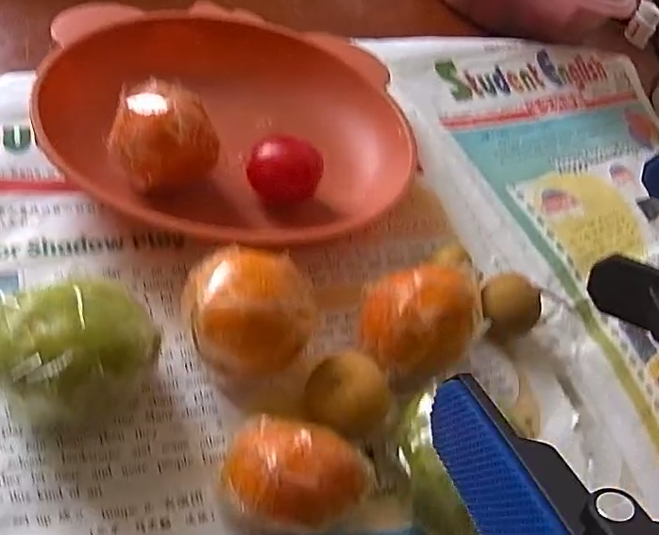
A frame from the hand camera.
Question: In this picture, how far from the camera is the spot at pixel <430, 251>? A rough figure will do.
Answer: I'd say 247 mm.

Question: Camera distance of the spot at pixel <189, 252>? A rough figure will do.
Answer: Somewhere near 205 mm.

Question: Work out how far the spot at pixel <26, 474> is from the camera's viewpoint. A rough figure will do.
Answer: It's 143 mm away.

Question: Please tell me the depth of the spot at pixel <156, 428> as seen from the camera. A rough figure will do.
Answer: Somewhere near 166 mm.

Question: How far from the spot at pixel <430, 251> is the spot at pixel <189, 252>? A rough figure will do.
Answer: Estimated: 102 mm.

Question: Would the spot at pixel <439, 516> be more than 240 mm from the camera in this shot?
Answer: No.

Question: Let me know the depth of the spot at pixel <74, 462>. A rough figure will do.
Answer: It's about 150 mm away.

